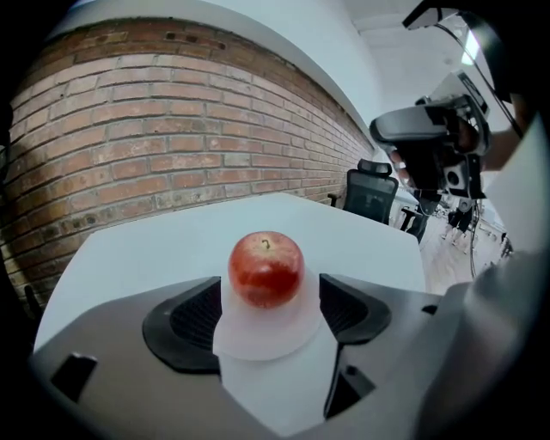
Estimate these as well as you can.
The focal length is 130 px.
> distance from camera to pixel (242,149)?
45.6 cm.
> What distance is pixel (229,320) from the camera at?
12.2 cm.
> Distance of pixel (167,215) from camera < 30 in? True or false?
True.
